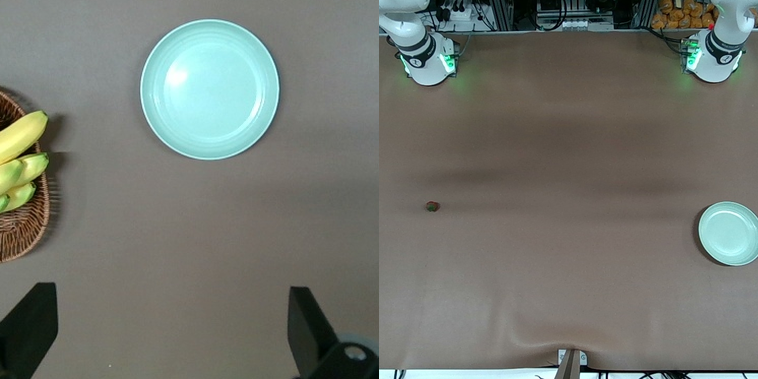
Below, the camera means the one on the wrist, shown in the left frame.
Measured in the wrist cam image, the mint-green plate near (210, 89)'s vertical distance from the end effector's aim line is 128 mm up.
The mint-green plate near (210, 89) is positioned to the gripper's right.
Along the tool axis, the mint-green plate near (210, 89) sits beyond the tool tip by 429 mm.
